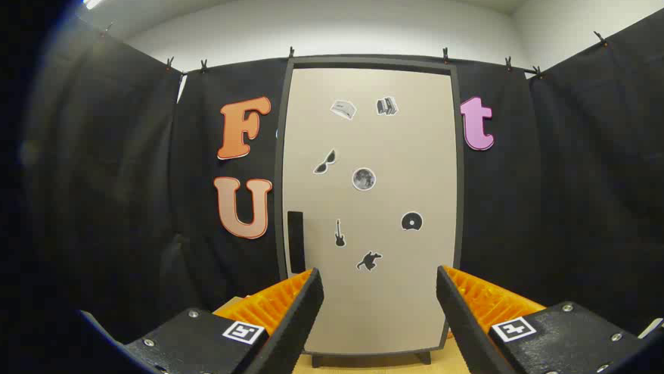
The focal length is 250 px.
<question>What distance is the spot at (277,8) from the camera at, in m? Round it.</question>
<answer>1.12 m, roughly.</answer>
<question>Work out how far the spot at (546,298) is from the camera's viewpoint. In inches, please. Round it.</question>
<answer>Its depth is about 29 in.</answer>
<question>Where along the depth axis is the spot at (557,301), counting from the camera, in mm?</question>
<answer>Around 669 mm.</answer>
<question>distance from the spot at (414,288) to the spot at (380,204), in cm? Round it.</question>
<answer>roughly 20 cm</answer>
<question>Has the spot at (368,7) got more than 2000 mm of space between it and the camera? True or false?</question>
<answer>false</answer>
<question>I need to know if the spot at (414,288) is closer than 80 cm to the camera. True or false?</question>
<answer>true</answer>
